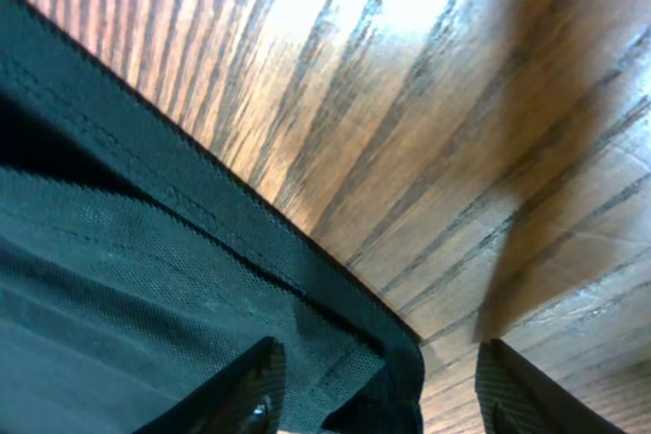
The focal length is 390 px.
* **forward end effector travel left to the dark fabric @ column 157, row 269 (centimeters):** 1.5
* **left-right and up-down from the gripper's centerline to the dark fabric @ column 157, row 269 (centimeters; use signs: + is right and down):** [-5.8, -1.6]
